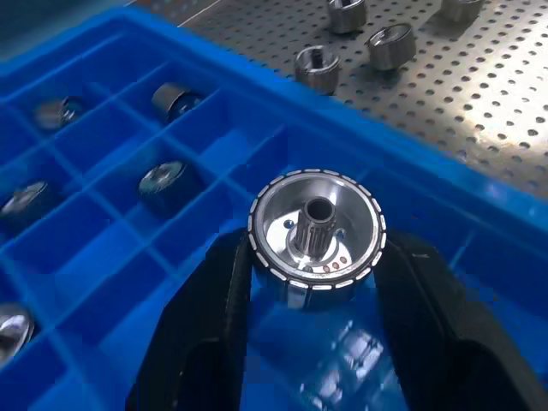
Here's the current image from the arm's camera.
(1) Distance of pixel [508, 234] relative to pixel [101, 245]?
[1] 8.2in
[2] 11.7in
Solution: 1
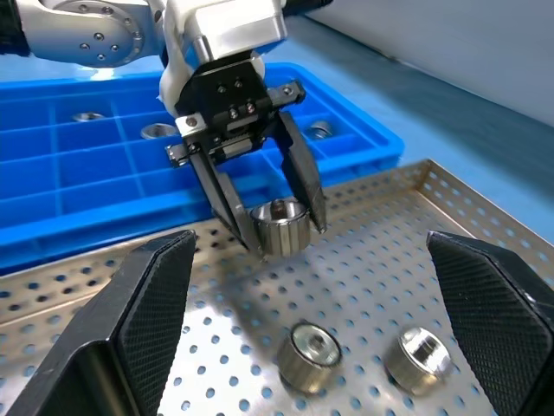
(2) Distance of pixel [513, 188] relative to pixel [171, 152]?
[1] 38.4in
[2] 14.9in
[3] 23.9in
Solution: 2
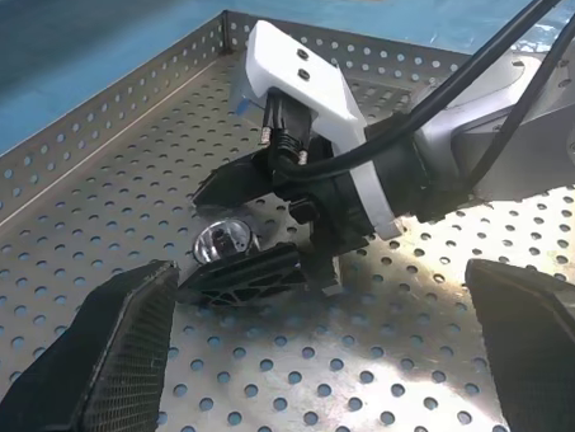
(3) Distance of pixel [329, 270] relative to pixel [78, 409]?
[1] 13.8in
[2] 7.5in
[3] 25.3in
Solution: 2
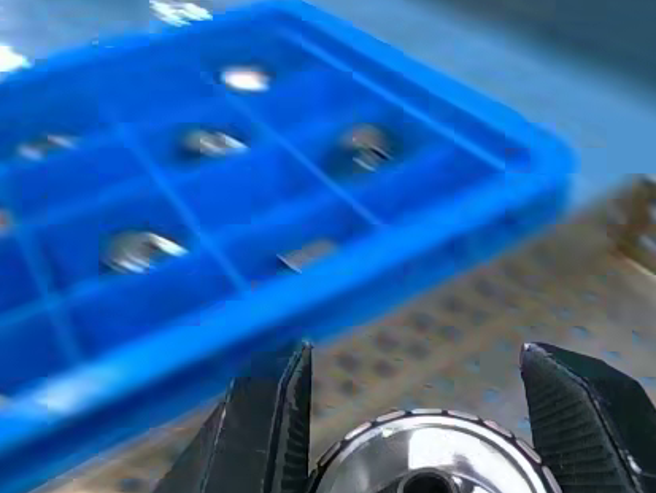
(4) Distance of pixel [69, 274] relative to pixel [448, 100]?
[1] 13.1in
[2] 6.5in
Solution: 2
